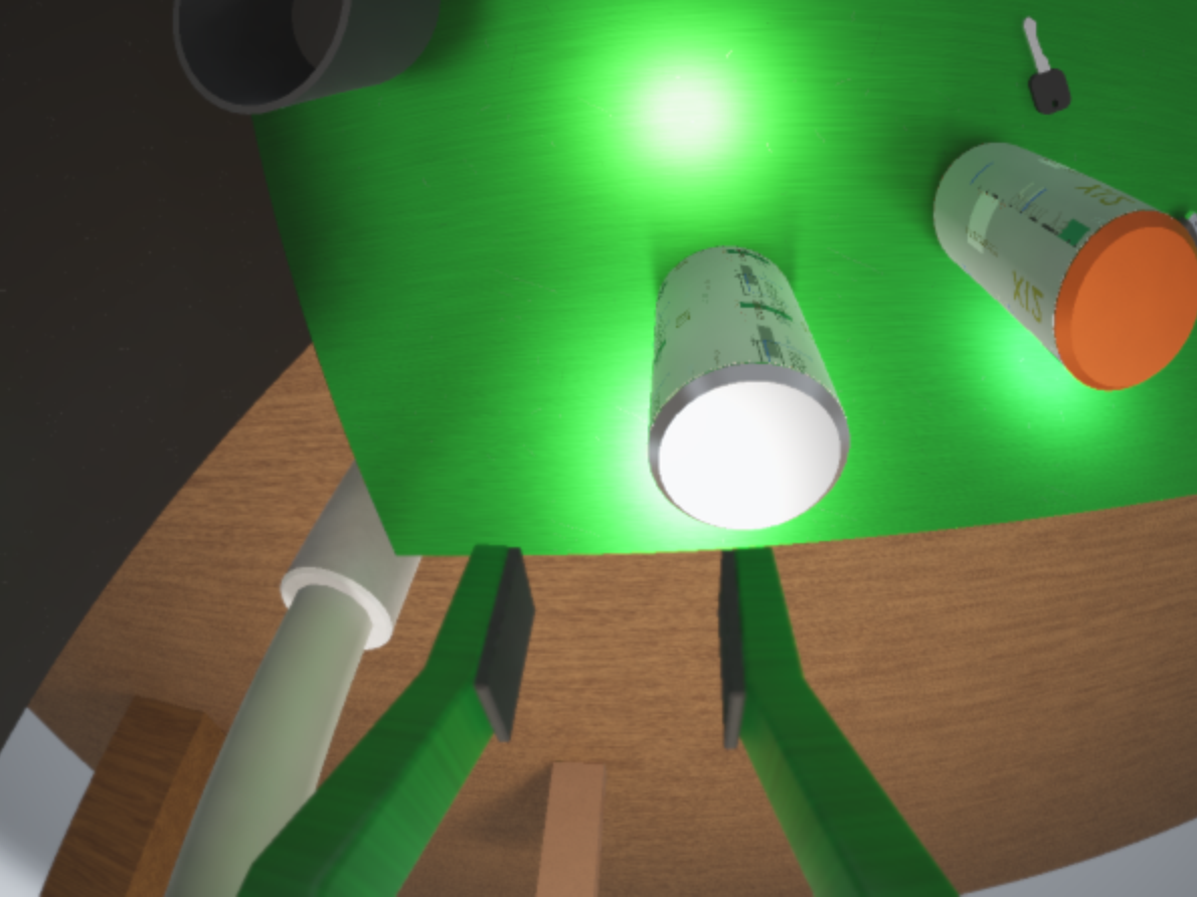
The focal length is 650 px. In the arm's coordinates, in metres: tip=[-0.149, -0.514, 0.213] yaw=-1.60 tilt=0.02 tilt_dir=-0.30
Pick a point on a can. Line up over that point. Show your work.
Can: at (739, 395)
Where the gripper would land: (653, 230)
Error right in the picture: about 0.027 m
Error up in the picture: about -0.014 m
Picture right, in the arm's axes = (cos(yaw), sin(yaw)) = (cos(-1.60), sin(-1.60)) = (-0.029, -1.000)
Picture up, in the arm's axes = (-sin(yaw), cos(yaw)) = (1.000, -0.029)
Move = error right * picture right + error up * picture up = 0.027 * (-0.029, -1.000) + (-0.014) * (1.000, -0.029) = (-0.015, -0.027) m
New position = tip + move = (-0.149, -0.514) + (-0.015, -0.027) = (-0.164, -0.541) m
Length of the move = sqrt((-0.015)^2 + (-0.027)^2) = 0.031 m
Lined up already (within 0.02 m)? 0.031 >= 0.02, so no
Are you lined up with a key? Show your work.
Key: at (1045, 77)
Where the gripper would land: (653, 230)
Error right in the picture: about 0.181 m
Error up in the picture: about 0.085 m
Picture right, in the arm's axes = (cos(yaw), sin(yaw)) = (cos(-1.60), sin(-1.60)) = (-0.029, -1.000)
Picture up, in the arm's axes = (-sin(yaw), cos(yaw)) = (1.000, -0.029)
Move = error right * picture right + error up * picture up = 0.181 * (-0.029, -1.000) + 0.085 * (1.000, -0.029) = (0.080, -0.183) m
New position = tip + move = (-0.149, -0.514) + (0.080, -0.183) = (-0.069, -0.697) m
Length of the move = sqrt(0.080^2 + (-0.183)^2) = 0.200 m
Lined up (within 0.02 m)? 0.200 >= 0.02, so no
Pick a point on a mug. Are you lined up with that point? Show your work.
Mug: at (290, 11)
Where the gripper would land: (653, 230)
Error right in the picture: about -0.162 m
Error up in the picture: about 0.122 m
Picture right, in the arm's axes = (cos(yaw), sin(yaw)) = (cos(-1.60), sin(-1.60)) = (-0.029, -1.000)
Picture up, in the arm's axes = (-sin(yaw), cos(yaw)) = (1.000, -0.029)
Move = error right * picture right + error up * picture up = -0.162 * (-0.029, -1.000) + 0.122 * (1.000, -0.029) = (0.127, 0.158) m
New position = tip + move = (-0.149, -0.514) + (0.127, 0.158) = (-0.022, -0.356) m
Length of the move = sqrt(0.127^2 + 0.158^2) = 0.203 m
Lined up (within 0.02 m)? 0.203 >= 0.02, so no
